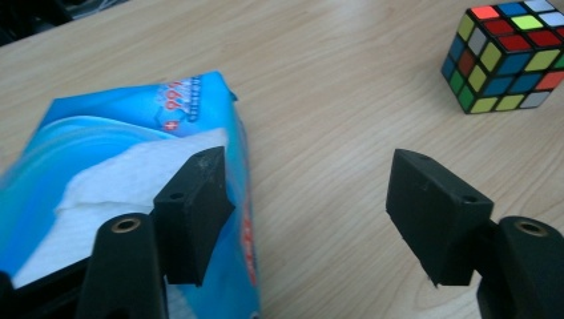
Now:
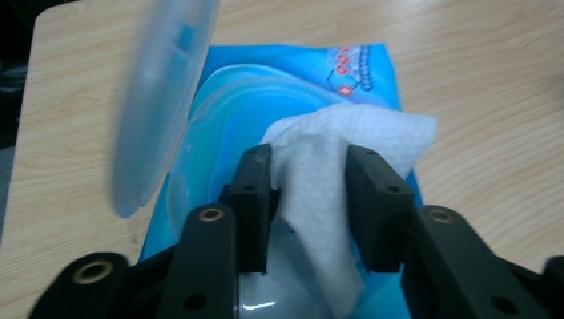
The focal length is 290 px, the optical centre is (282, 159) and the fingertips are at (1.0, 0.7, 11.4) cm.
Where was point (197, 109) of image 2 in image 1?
[8, 175]
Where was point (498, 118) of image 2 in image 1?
[364, 116]
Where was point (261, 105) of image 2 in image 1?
[76, 158]
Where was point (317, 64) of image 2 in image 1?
[146, 103]
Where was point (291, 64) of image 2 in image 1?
[120, 108]
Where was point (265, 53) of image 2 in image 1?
[98, 101]
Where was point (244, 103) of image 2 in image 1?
[59, 158]
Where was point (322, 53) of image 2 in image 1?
[152, 92]
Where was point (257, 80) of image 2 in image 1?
[79, 132]
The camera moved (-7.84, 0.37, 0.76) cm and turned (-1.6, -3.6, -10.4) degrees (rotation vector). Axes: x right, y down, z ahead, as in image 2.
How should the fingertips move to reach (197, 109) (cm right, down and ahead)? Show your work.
Match in image 1: (8, 175)
Lens distortion: small
With the camera's turn undone = (8, 175) rotated by (1.6, 3.6, 10.4) degrees = (42, 121)
Parallax in x = 42 - 197 = -155 px
Pixels from centre = 42 - 282 = -240 px
Depth = (focal length * move right - pixels from centre * move ahead) / parallax = (290 * (-7.84) - (-240) * 0.76) / (-155) = (-2273.6 - (-182.4)) / (-155) = -2091.2 / (-155) = 13.5 cm
Right of the camera = (x - centre x) * depth / focal length = (197 - 282) * 13.5 / 290 = -4.0 cm
Down from the camera = (y - centre y) * depth / focal length = (109 - 159) * 13.5 / 290 = -2.3 cm
From the fingertips = (right, down, depth) - fingertips = (-4.0, -2.3, 13.5) - (1.0, 0.7, 11.4) = (-5.0, -3.0, 2.1) cm
Between the fingers? no
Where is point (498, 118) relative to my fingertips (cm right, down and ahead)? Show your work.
Match in image 1: (364, 116)
Lens distortion: small
With the camera's turn undone = (364, 116) rotated by (1.6, 3.6, 10.4) degrees = (392, 124)
Parallax in x = 392 - 498 = -106 px
Pixels from centre = 392 - 282 = 110 px
Depth = (focal length * move right - pixels from centre * move ahead) / parallax = (290 * (-7.84) - 110 * 0.76) / (-106) = (-2273.6 - 83.6) / (-106) = -2357.2 / (-106) = 22.2 cm
Right of the camera ~ 16.7 cm
Down from the camera ~ -3.2 cm
From the fingertips = (right, down, depth) - fingertips = (16.7, -3.2, 22.2) - (1.0, 0.7, 11.4) = (15.7, -3.9, 10.8) cm
Between the fingers? no
